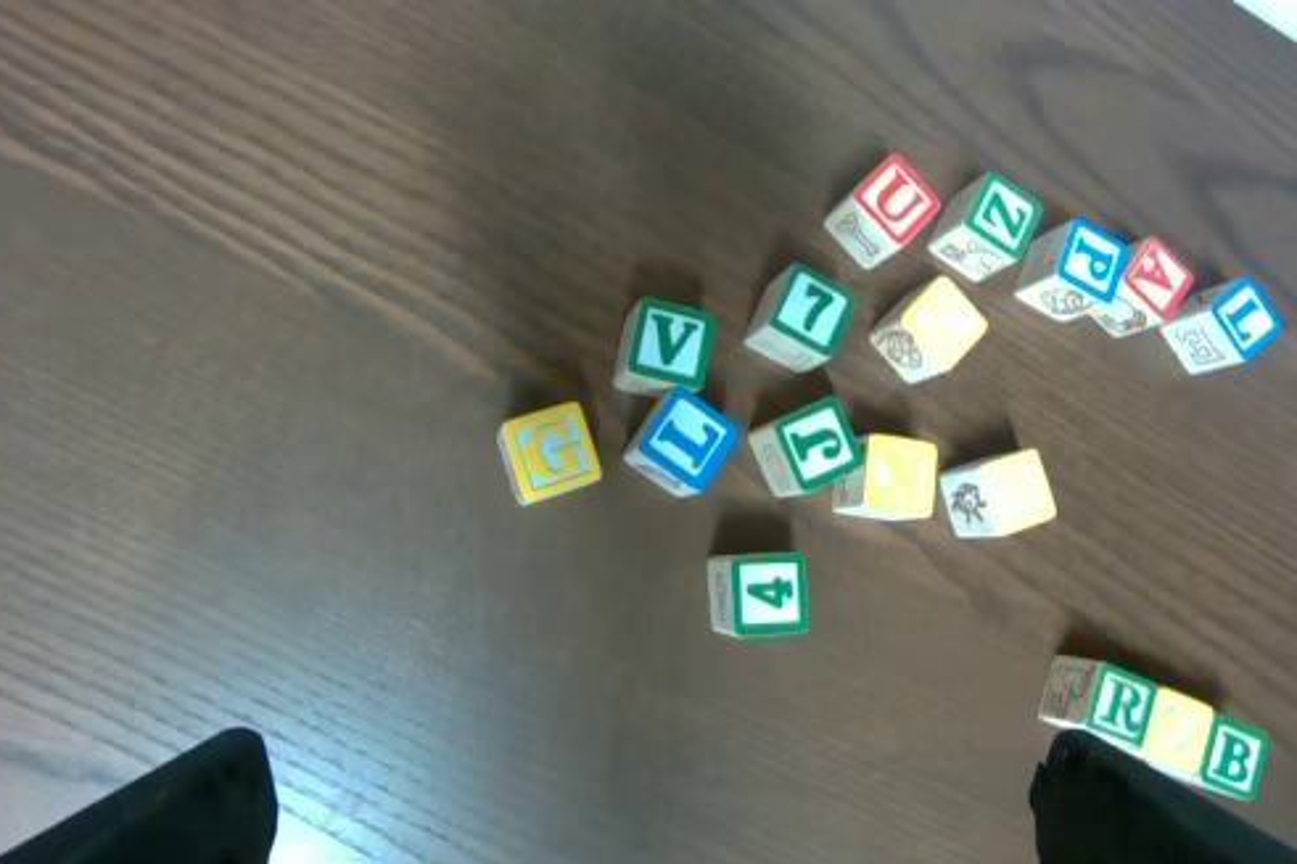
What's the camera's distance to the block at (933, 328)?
It's 350 mm away.

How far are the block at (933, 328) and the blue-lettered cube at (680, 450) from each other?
roughly 120 mm

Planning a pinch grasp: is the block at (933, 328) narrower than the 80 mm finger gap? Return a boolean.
true

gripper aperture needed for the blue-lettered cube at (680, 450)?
It measures about 34 mm.

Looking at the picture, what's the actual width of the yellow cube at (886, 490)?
I'd say 35 mm.

